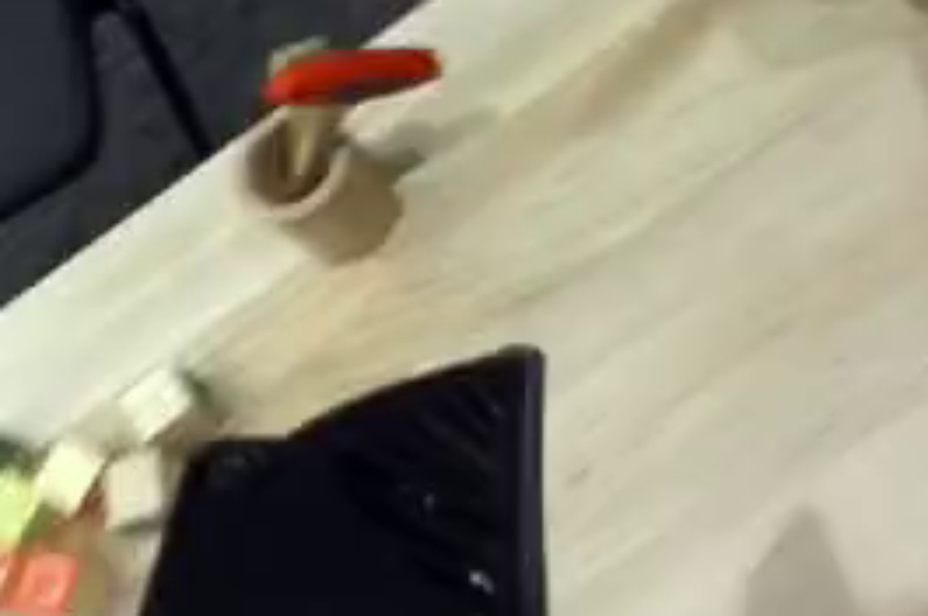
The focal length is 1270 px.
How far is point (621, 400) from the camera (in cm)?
55.6
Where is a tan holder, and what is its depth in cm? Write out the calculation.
Pixel: (337, 218)
Opposite edges: (251, 129), (384, 238)
Apparent span = sqrt((384 - 251)^2 + (238 - 129)^2) = 172 px
Physical span: about 7.9 cm
Depth = focal length * physical span / apparent span = 1270 * 7.9 / 172 = 58.3 cm
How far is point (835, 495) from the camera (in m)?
0.514
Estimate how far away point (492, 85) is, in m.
0.632
